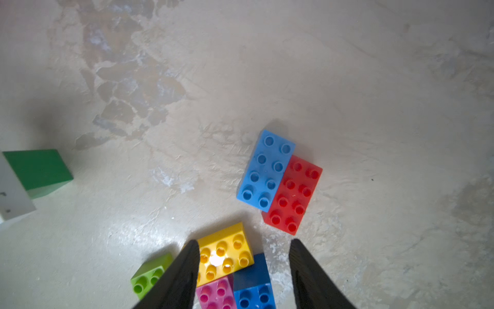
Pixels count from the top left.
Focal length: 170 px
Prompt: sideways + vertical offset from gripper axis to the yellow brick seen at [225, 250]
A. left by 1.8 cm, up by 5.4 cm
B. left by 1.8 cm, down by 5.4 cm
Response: B

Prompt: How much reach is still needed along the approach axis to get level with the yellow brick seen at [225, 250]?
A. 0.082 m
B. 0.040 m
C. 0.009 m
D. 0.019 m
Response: B

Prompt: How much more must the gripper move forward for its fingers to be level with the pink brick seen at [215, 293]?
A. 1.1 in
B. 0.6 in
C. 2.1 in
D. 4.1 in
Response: A

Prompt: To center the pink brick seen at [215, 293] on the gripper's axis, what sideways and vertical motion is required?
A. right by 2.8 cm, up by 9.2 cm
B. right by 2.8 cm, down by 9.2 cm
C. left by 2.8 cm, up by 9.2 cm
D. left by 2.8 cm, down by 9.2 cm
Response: D

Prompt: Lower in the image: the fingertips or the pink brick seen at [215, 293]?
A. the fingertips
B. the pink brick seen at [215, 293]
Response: B

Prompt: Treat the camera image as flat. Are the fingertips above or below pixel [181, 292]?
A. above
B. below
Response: A

